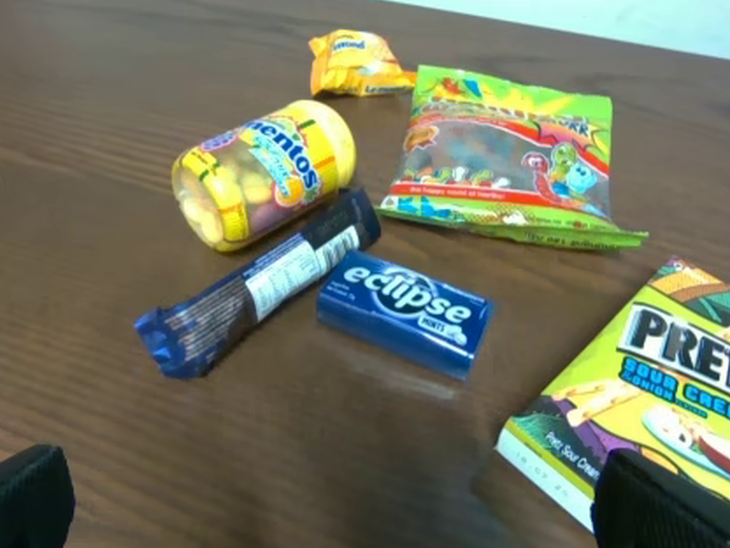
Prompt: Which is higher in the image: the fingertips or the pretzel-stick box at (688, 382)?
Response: the pretzel-stick box at (688, 382)

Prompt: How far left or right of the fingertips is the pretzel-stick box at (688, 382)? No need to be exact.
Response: 15 centimetres right

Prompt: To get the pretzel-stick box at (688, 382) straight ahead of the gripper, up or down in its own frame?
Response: down

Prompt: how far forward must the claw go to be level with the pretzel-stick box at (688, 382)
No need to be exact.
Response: roughly 12 centimetres

